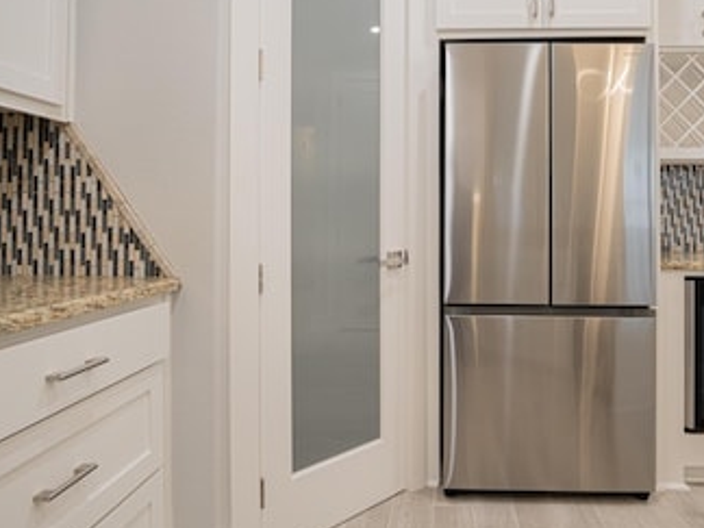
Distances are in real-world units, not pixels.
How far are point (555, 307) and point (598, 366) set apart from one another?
0.91 feet

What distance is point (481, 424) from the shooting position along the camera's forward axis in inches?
95.8

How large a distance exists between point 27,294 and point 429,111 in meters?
1.54

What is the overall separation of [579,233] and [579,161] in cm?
28

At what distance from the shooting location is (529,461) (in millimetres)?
2412

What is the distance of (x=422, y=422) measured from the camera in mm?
2558

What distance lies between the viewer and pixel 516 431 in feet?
7.90

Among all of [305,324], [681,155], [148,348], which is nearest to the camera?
[148,348]

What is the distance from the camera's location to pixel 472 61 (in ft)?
7.56

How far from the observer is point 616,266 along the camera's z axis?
228 centimetres

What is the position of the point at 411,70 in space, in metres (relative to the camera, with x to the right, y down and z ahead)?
(0.24, -0.78, 2.40)

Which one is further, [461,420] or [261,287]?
[461,420]

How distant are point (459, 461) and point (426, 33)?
1712 millimetres

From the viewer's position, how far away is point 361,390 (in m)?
2.36

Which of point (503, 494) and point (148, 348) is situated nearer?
point (148, 348)

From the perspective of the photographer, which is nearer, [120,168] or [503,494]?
[120,168]

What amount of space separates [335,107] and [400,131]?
0.31 metres

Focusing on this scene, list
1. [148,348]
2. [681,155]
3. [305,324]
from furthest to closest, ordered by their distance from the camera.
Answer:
[681,155]
[305,324]
[148,348]

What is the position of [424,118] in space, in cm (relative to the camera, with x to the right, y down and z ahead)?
(30, -60, 245)

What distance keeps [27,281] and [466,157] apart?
1.50 m

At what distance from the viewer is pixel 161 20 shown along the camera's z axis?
187 centimetres

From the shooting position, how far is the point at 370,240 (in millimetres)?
2336

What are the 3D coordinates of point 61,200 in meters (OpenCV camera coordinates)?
(-0.85, -0.20, 1.97)
